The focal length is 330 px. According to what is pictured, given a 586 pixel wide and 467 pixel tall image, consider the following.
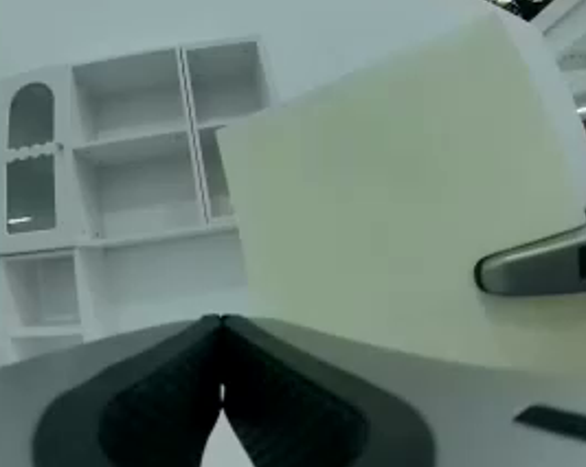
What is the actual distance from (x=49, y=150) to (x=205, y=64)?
2.012ft

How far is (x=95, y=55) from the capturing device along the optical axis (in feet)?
3.497

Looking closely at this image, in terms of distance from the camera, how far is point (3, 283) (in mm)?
765

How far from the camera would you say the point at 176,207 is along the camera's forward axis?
3.654 ft

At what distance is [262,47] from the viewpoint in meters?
0.995

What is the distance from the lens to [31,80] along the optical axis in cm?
77.9

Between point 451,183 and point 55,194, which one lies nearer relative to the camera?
point 451,183

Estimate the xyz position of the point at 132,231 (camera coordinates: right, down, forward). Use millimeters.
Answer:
(-548, 10, 1070)

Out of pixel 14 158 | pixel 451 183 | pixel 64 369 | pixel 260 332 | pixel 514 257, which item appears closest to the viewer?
pixel 64 369

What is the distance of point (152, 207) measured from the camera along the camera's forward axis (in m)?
1.093

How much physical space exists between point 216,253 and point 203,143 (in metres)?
0.384

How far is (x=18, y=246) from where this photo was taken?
30.06 inches

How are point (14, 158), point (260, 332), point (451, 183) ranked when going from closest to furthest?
point (260, 332) < point (451, 183) < point (14, 158)

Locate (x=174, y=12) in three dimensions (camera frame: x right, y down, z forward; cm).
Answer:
(-49.3, -96.7, 116.8)

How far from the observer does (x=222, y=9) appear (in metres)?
1.228

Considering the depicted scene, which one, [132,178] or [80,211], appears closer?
[80,211]

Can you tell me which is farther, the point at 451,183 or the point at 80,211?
the point at 80,211

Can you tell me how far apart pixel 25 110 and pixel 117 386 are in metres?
1.158

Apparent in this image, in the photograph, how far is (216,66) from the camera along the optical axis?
1060 millimetres

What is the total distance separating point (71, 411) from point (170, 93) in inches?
50.25

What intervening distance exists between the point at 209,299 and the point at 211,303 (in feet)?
0.056

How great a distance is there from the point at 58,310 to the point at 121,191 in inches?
19.09

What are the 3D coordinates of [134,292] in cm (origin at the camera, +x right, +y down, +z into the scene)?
(-52.3, 22.1, 106.1)
